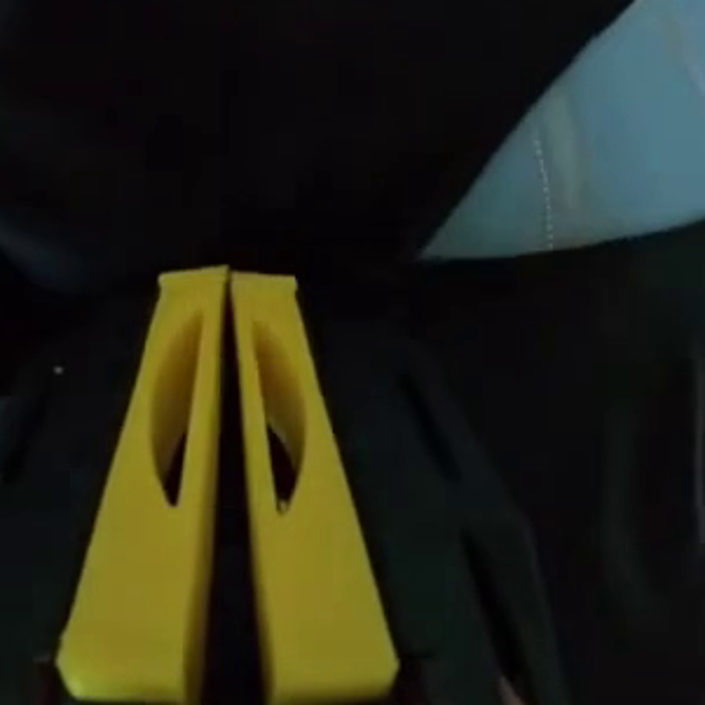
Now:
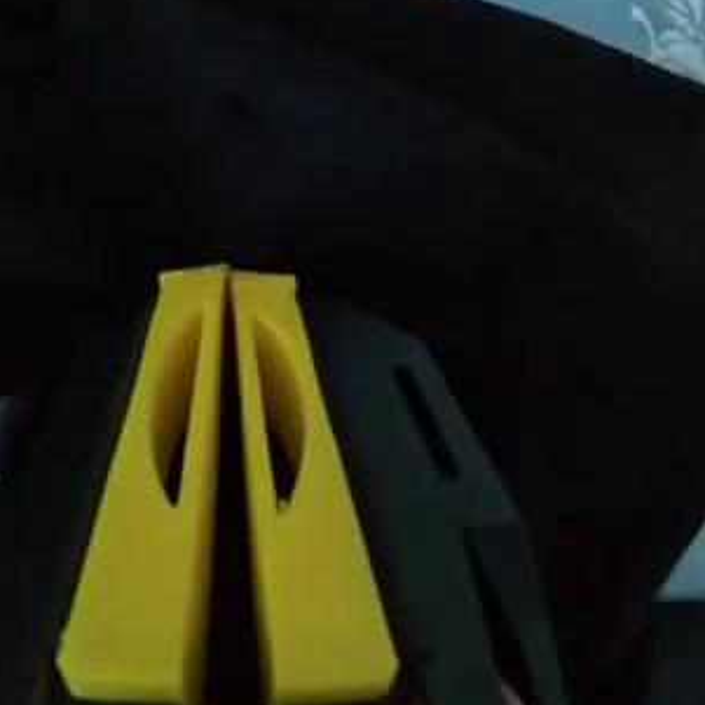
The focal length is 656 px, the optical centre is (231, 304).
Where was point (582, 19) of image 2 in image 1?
out of view
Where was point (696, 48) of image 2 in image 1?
out of view
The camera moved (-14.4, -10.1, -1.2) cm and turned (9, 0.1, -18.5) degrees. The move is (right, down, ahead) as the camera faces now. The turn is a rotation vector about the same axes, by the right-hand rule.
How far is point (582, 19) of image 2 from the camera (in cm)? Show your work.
In image 1: out of view, so can't triangulate
Depth by eye ~ 32.5 cm
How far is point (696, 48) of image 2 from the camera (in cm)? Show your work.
In image 1: out of view, so can't triangulate
Depth by eye ~ 39.5 cm
